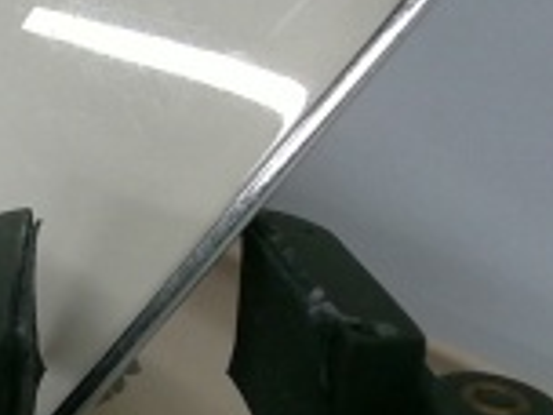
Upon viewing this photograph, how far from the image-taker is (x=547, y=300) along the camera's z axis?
20.8cm

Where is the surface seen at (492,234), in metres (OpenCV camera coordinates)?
(0.052, 0.007, 0.216)

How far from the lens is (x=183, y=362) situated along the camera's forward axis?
0.215m

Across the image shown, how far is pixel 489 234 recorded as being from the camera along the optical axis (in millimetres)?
217

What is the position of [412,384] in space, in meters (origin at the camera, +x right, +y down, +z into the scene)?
(0.012, 0.016, 0.077)

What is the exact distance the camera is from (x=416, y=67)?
0.236 meters

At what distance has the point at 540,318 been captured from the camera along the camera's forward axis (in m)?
0.207

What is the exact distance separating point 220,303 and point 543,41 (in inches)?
4.32

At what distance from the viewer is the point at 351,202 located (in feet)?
0.742

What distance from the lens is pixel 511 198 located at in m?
0.219

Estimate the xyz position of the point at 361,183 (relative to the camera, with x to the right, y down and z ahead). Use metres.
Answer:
(0.022, -0.006, 0.227)

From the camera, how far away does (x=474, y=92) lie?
231mm

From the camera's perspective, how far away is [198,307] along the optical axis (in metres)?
0.220
